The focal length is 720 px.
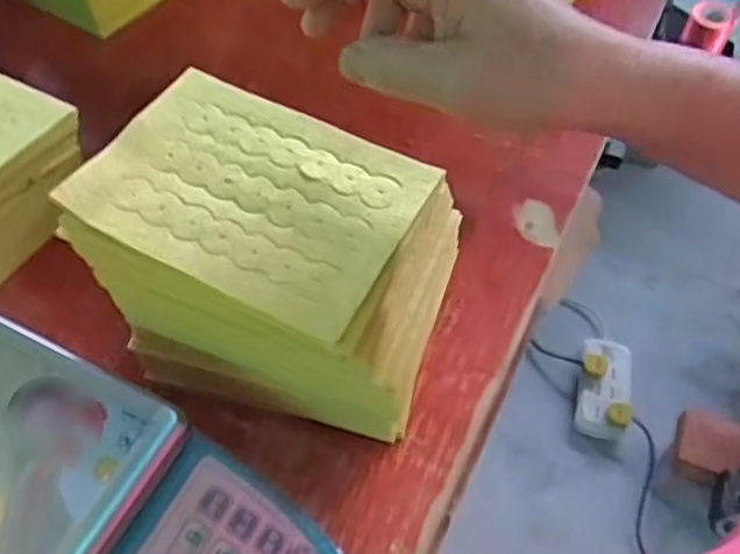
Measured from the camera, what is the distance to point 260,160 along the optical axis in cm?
37.4

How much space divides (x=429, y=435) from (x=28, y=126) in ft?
1.059

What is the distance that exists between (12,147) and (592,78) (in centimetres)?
35.5

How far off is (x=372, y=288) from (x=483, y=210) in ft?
0.728

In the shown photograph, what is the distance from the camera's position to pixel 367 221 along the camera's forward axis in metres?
0.356

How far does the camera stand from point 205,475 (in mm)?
350

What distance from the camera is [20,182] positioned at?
46.6 centimetres

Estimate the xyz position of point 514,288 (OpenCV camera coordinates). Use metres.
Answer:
(0.103, 0.008, 0.517)

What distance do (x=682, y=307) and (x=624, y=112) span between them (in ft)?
4.534

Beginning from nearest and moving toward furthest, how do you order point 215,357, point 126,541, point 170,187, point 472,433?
point 126,541 < point 170,187 < point 215,357 < point 472,433

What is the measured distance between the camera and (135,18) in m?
0.654

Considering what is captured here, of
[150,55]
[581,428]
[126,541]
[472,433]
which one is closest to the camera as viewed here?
[126,541]

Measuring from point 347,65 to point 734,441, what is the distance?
3.685 ft

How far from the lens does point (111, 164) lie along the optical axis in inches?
14.45

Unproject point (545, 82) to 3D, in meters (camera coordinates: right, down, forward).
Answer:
(0.071, -0.079, 0.293)

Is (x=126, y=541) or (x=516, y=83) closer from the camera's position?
(x=516, y=83)

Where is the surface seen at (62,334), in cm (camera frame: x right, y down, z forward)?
(-20.3, 3.8, 47.6)

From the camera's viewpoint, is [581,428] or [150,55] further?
[581,428]

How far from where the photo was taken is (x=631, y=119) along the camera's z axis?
1.029ft

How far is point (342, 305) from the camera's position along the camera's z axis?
0.327 metres

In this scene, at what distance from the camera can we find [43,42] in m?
0.643

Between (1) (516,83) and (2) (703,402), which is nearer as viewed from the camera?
(1) (516,83)

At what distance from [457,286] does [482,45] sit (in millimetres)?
238
